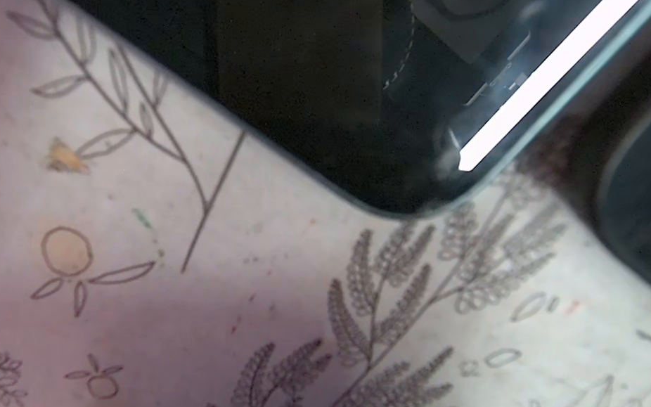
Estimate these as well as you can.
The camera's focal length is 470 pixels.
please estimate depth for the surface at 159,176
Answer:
6.6 cm
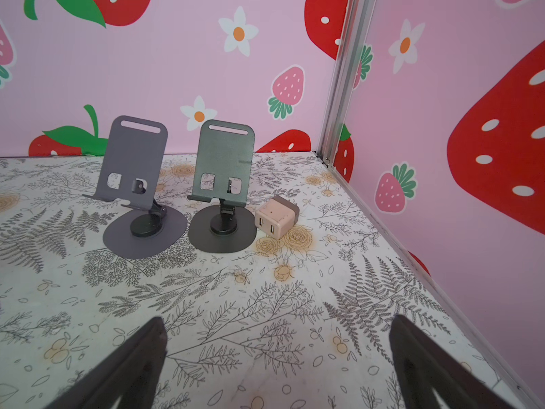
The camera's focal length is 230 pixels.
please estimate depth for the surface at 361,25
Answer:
39.0 cm
